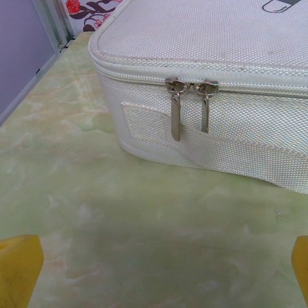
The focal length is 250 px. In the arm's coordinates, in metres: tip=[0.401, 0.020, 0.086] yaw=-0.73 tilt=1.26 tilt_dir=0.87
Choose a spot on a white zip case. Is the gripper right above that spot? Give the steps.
White zip case: pixel (247, 96)
Going straight down, the gripper lands at: (177, 287)
Offset right in the picture ≈ 0.043 m
Offset up in the picture ≈ 0.071 m
Picture right, in the arm's axes = (cos(yaw), sin(yaw)) = (cos(-0.73), sin(-0.73)) = (0.745, -0.667)
Picture up, in the arm's axes = (-sin(yaw), cos(yaw)) = (0.667, 0.745)
Move = offset right × picture right + offset up × picture up = 0.043 × (0.745, -0.667) + 0.071 × (0.667, 0.745) = (0.079, 0.024) m
New position = tip + move = (0.401, 0.020) + (0.079, 0.024) = (0.480, 0.044) m
Length of the move = √(0.079² + 0.024²) = 0.083 m
Lined up (within 0.02 m)? 0.083 ≥ 0.02, so no
